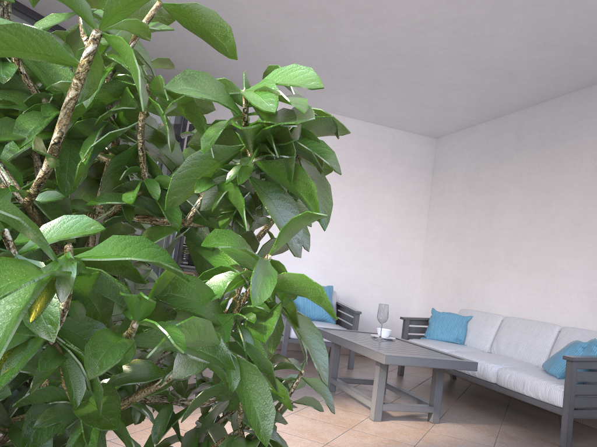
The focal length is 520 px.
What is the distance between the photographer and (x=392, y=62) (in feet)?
15.3

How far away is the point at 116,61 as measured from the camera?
32cm

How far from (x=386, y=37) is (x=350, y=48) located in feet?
1.29

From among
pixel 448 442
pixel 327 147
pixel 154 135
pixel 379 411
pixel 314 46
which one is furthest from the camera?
pixel 314 46

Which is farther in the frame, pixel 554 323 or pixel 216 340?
pixel 554 323

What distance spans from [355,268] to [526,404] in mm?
2417

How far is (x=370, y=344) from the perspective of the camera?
3698 millimetres

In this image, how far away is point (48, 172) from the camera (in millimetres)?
277

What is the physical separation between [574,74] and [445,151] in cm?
225

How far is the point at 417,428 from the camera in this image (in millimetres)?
3409

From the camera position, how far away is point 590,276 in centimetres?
432

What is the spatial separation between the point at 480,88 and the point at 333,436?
359 centimetres

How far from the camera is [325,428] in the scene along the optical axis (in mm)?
3136

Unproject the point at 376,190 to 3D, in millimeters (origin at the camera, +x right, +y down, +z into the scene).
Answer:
(980, -415, 6508)

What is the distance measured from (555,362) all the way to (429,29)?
266 centimetres

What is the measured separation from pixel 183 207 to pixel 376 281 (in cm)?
623

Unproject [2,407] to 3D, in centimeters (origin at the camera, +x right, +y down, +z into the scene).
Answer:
(-21, 13, 36)

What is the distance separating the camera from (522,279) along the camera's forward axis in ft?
16.5

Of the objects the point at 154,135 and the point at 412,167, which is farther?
the point at 412,167

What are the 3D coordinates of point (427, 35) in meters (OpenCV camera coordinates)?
(1.02, -1.49, 4.10)

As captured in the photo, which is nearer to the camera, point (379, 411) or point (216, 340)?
point (216, 340)

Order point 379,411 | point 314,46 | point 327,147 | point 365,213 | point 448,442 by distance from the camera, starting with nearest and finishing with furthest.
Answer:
point 327,147 → point 448,442 → point 379,411 → point 314,46 → point 365,213

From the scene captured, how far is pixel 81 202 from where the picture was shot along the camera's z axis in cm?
35
